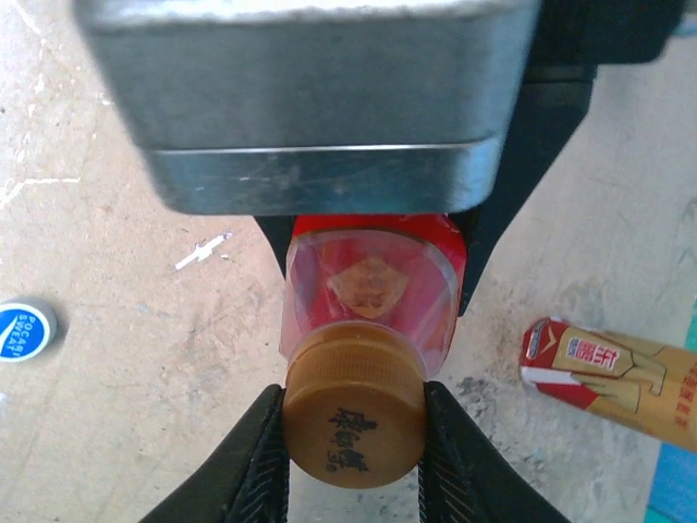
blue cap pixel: column 20, row 329
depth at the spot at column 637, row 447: 0.474 m.
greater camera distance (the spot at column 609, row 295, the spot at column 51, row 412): The spot at column 609, row 295.
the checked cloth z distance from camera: Not found.
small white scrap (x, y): column 202, row 253
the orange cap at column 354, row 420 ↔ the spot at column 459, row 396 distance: 0.297 m.
